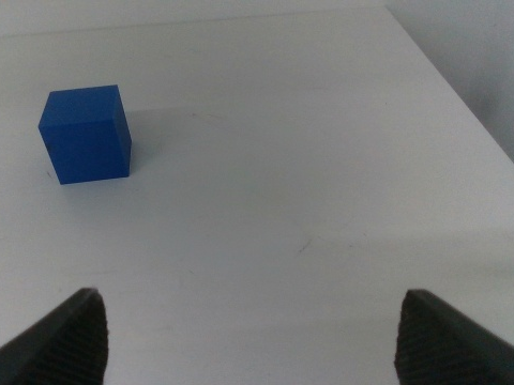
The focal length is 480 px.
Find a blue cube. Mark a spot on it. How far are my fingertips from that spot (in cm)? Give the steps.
Where the fingertips would meet: at (255, 320), depth ≈ 11.9 cm
Blue cube: at (84, 124), depth ≈ 33.6 cm
Forward = object depth - fingertip depth = 33.6 - 11.9 = 21.7 cm
Right of the fingertips ≈ -10.7 cm
Down from the fingertips ≈ -7.8 cm
Total distance = sqrt(forward^2 + right^2 + down^2) = sqrt(21.7^2 + (-10.7)^2 + (-7.8)^2) = 25.4 cm
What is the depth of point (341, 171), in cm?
36.1
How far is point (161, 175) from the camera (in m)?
0.370
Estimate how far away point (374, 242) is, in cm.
30.6
